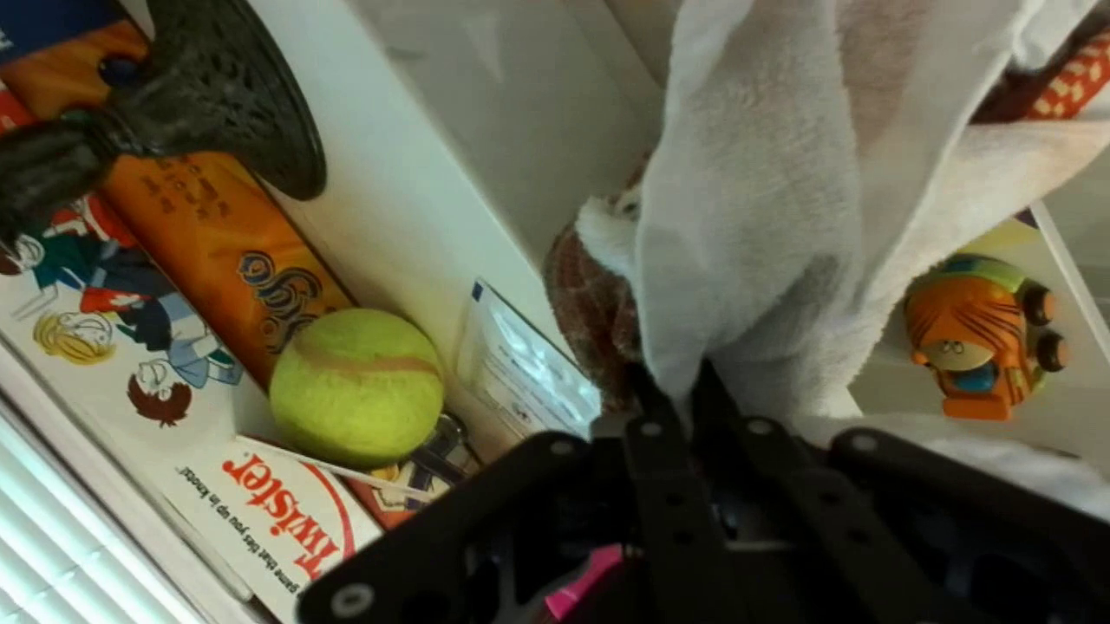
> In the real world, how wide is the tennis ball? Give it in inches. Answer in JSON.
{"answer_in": 2.4}
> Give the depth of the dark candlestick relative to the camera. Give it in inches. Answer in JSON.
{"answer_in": 8.1}
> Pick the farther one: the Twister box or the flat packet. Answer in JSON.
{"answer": "Twister box"}
